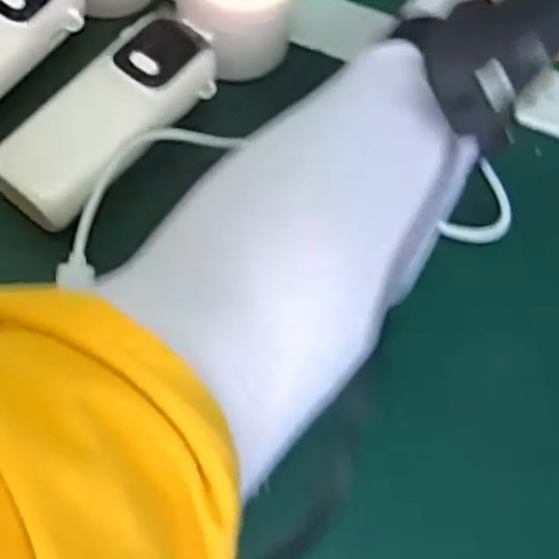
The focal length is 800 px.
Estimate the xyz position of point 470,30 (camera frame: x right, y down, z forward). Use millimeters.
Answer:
(72, -94, 300)

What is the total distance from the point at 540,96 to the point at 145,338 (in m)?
0.276

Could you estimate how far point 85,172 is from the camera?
307mm

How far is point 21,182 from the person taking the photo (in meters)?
0.301

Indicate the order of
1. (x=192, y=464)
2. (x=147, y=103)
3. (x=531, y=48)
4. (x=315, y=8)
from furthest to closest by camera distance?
(x=315, y=8) → (x=147, y=103) → (x=531, y=48) → (x=192, y=464)

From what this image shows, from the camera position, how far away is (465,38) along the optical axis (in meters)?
0.298

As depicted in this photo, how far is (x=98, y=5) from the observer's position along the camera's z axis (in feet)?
1.202

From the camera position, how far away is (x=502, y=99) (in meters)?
0.278

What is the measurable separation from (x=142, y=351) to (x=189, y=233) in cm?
8.3

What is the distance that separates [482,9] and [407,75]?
0.038m

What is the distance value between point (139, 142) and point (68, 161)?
0.029 meters

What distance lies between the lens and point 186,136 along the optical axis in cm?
32.3

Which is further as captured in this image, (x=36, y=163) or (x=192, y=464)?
(x=36, y=163)

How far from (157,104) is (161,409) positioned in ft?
0.525

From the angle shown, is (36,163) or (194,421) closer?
(194,421)

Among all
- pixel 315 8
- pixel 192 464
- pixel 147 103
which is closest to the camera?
pixel 192 464

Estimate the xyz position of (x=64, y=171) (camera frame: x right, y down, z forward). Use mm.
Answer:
(-85, -42, 305)

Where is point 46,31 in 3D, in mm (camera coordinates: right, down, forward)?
(-102, -108, 328)

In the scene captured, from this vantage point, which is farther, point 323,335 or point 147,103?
point 147,103

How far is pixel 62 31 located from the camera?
1.119 ft

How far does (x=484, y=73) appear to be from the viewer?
27.4 centimetres

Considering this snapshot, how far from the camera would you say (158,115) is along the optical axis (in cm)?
31.6

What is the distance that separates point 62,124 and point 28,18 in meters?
0.057
